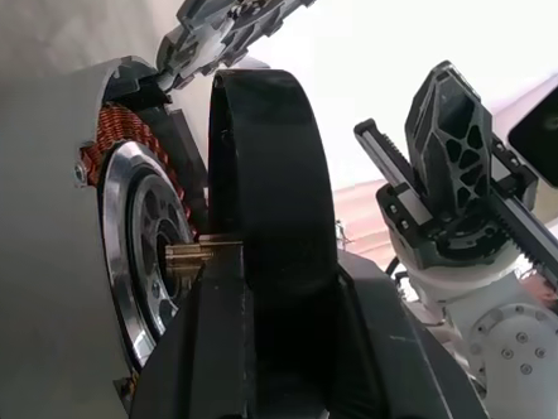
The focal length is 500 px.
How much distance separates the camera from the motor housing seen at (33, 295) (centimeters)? 8.9 centimeters.
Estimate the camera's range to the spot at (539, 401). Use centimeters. 25.5 centimeters.
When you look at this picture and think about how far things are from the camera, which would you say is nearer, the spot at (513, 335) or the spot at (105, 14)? The spot at (105, 14).
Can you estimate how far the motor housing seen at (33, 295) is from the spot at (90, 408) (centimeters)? 2.5 centimeters.
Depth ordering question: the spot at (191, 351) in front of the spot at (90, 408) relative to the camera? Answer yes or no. Yes.
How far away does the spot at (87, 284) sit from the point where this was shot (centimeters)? 8.9 centimeters.
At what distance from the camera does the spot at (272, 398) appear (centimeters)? 8.3 centimeters.
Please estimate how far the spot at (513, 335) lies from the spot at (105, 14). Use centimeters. 24.3 centimeters.
